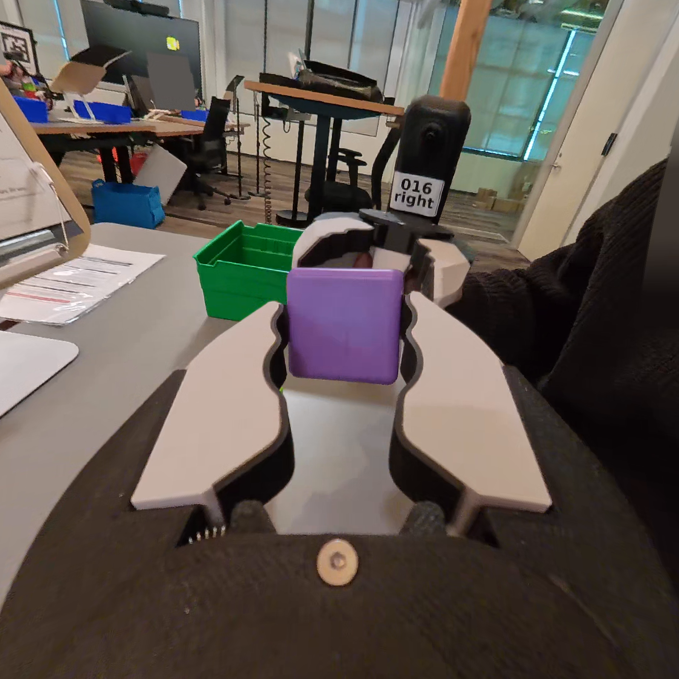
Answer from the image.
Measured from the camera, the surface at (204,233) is two hundred eighty-nine centimetres away.
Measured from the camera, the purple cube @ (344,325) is twelve centimetres away.
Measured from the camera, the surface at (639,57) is two hundred forty-five centimetres away.
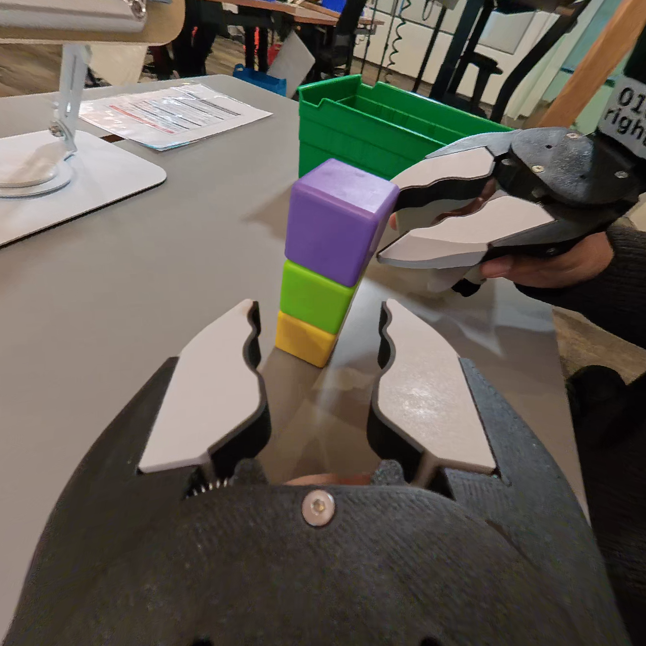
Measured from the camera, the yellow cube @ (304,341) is eighteen centimetres away.
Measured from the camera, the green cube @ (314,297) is fifteen centimetres away.
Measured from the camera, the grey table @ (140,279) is twenty-two centimetres away.
